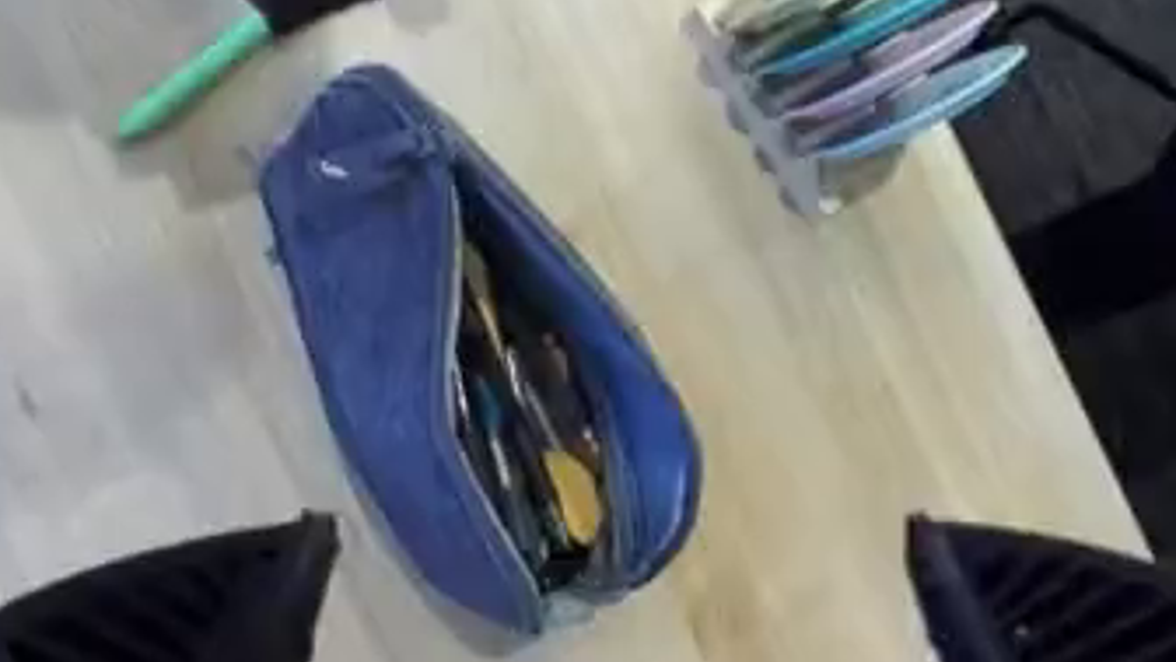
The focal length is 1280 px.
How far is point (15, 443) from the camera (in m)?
0.458
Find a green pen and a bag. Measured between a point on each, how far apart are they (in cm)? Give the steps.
Green pen: at (194, 78), depth ≈ 50.9 cm
Bag: at (491, 380), depth ≈ 51.9 cm
Difference across the image ≈ 16.7 cm
Depth difference = 51.9 − 50.9 = 1.0 cm
Distance = √(difference across the image² + depth difference²) = √(16.7² + 1.0²) = 16.7 cm
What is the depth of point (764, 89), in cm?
65.1
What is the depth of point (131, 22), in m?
0.511
